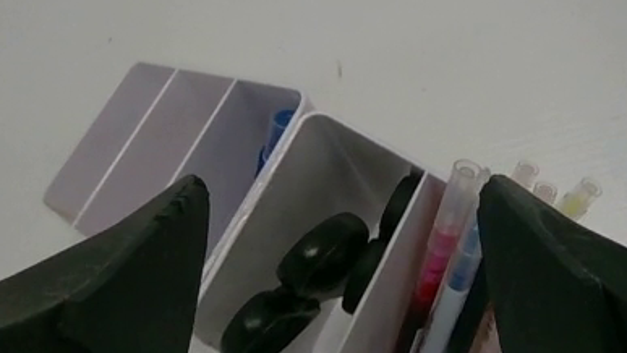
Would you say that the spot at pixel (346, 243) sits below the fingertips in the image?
yes
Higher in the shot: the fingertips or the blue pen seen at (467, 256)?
the fingertips
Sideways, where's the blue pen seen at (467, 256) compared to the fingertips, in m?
right 0.044 meters
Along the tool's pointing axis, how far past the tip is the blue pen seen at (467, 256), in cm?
2.6 centimeters
